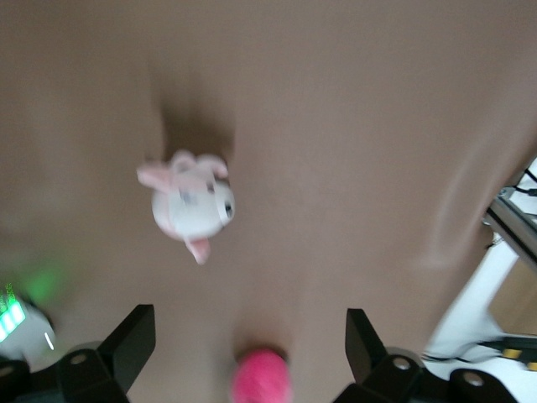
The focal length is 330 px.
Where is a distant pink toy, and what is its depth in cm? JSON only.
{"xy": [263, 378], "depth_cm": 75.9}
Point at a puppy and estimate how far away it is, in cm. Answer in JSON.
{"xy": [189, 201], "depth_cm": 45.8}
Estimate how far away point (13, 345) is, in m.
0.75
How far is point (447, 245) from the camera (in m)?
0.62
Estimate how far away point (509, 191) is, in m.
0.56
